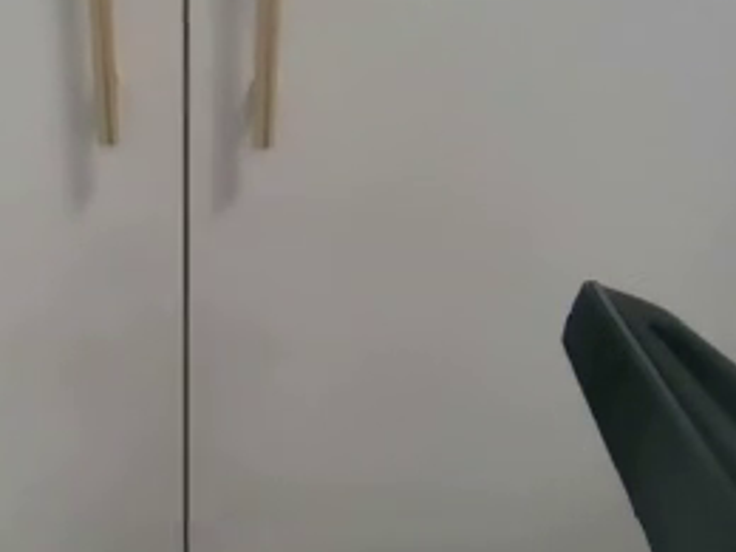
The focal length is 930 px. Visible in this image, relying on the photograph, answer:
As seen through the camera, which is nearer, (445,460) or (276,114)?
(276,114)

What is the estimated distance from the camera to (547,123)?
532mm

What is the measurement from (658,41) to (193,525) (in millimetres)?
419

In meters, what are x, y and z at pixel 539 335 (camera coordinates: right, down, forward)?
(0.102, 0.039, 0.599)

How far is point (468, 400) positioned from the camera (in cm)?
61.7

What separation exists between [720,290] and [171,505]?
0.378m

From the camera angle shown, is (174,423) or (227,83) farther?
(174,423)

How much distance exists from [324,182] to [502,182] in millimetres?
99

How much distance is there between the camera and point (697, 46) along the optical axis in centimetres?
52.5

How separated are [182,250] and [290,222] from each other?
0.214ft

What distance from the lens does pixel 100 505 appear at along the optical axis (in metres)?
0.618

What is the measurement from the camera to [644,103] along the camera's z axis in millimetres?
535

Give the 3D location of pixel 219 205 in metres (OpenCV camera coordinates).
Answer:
(-0.085, -0.040, 0.523)

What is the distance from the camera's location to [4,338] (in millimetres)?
541

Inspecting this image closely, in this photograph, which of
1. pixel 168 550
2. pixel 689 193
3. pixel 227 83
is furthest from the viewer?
pixel 168 550

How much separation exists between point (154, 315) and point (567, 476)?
1.020ft

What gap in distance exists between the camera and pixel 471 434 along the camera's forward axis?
0.632 m

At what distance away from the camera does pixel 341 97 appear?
1.657ft

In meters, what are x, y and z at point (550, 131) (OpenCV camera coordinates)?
(0.095, -0.076, 0.534)

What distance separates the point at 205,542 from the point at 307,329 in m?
0.196

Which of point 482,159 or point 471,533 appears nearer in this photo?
point 482,159

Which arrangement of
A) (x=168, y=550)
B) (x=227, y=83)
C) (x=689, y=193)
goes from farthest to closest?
1. (x=168, y=550)
2. (x=689, y=193)
3. (x=227, y=83)

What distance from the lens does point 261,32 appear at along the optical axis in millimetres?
454
